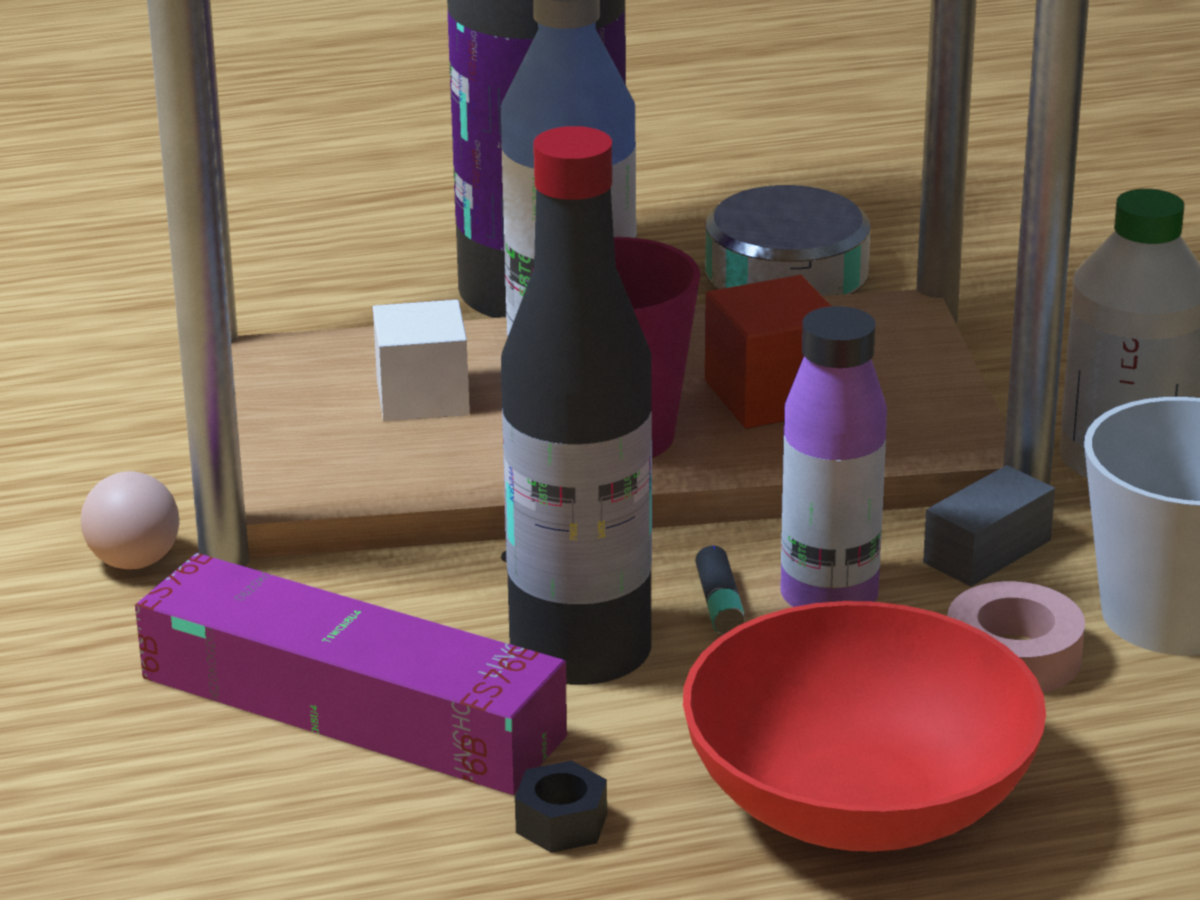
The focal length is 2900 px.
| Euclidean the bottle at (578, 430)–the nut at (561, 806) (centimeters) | 15 |
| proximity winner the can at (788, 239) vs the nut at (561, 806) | nut |
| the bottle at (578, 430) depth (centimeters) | 114 |
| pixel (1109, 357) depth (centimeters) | 130 |
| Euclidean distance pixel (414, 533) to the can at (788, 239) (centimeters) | 30 |
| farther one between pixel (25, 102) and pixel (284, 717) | pixel (25, 102) |
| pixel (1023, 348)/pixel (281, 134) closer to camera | pixel (1023, 348) |
